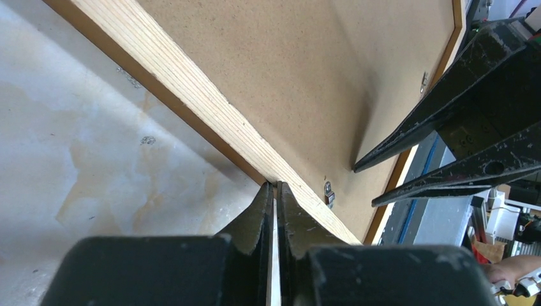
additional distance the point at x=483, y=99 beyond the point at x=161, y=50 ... 0.073 m
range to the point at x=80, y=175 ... 0.100 m
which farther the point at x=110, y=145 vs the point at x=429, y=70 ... The point at x=429, y=70
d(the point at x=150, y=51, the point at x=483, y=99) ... 0.194 m
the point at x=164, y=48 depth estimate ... 0.102 m
